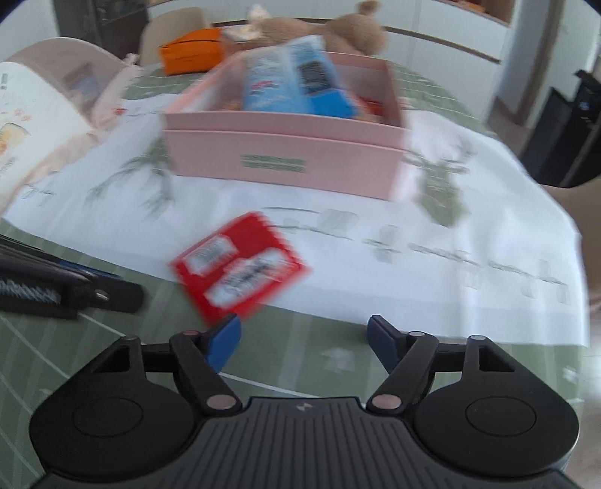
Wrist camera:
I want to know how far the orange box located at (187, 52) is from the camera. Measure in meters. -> Roughly 0.377 m.
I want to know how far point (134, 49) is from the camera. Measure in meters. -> Roughly 0.990 m.
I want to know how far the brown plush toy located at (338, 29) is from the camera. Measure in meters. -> Roughly 0.320 m.
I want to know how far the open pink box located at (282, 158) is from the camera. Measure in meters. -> Roughly 0.204 m.
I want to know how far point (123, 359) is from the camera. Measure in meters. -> Roughly 0.072 m.
